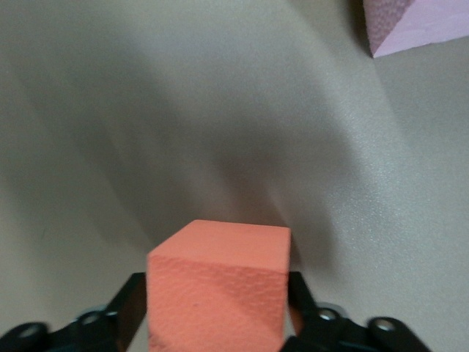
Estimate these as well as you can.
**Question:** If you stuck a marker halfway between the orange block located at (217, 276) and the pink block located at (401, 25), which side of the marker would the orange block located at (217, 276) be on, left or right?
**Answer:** left

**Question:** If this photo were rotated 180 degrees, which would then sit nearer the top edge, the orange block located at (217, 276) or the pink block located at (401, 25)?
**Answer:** the orange block

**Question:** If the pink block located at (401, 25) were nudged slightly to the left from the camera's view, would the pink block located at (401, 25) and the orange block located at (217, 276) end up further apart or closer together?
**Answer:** closer together

